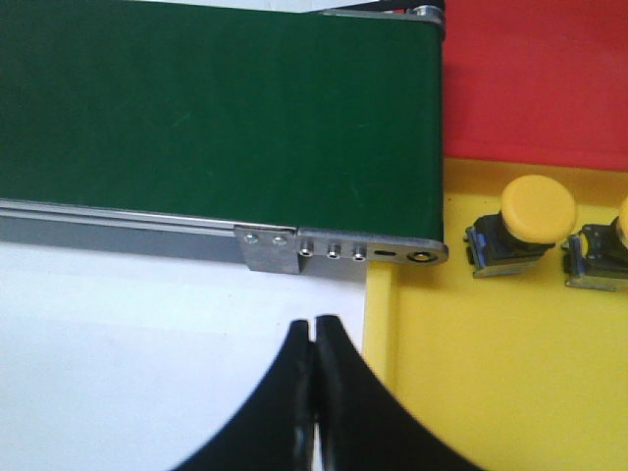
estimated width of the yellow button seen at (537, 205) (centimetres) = 4
